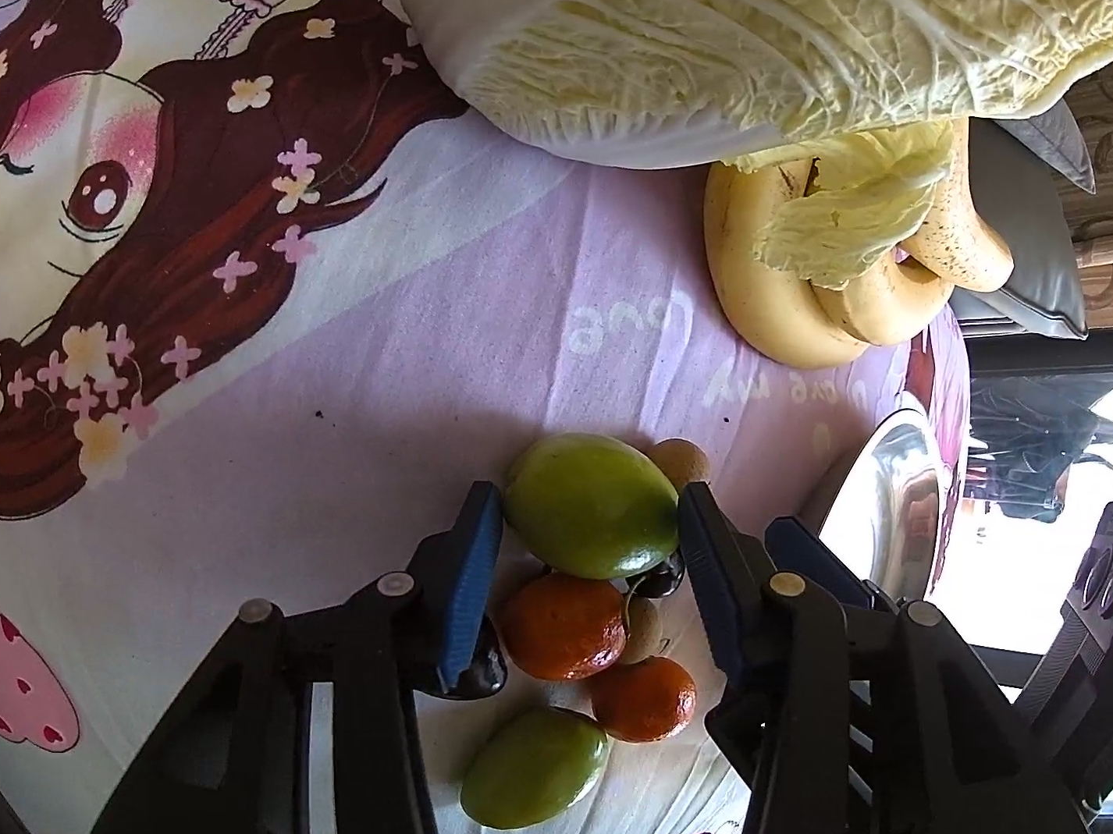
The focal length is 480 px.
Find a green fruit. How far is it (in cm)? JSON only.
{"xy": [589, 503], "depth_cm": 11.5}
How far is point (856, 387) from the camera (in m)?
0.260
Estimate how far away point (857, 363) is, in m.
0.263
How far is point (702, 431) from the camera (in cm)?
17.9
